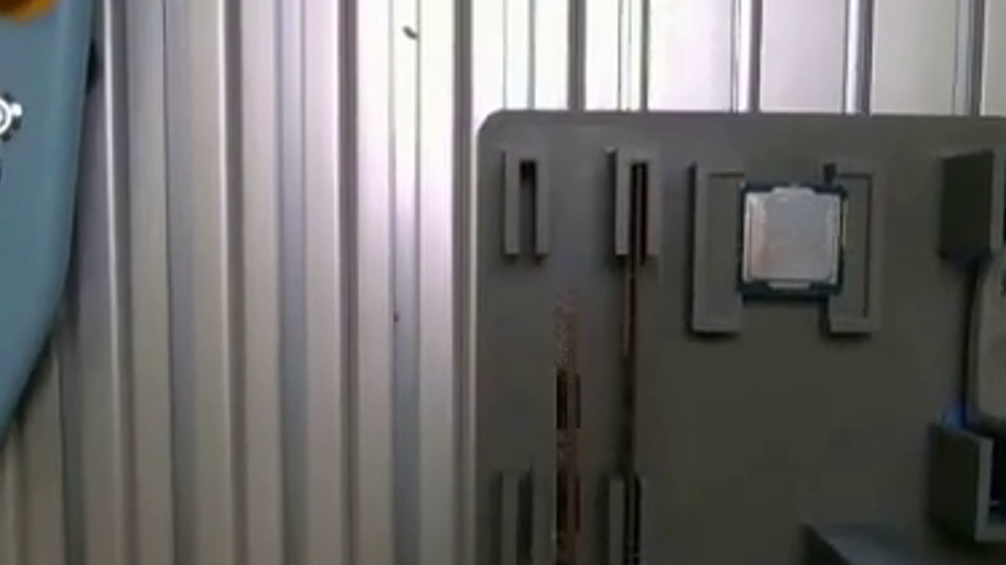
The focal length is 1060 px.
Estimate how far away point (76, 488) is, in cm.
37.9
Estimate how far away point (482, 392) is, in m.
0.367
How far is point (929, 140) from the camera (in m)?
0.360
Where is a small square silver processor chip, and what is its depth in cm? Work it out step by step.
Position in the image: (793, 223)
Endpoints: (793, 186), (793, 295)
Apparent size = 295 - 186 = 109 px
True size ≈ 3.6 cm
Depth = focal length * true size / apparent size = 1060 * 3.6 / 109 = 35.0 cm
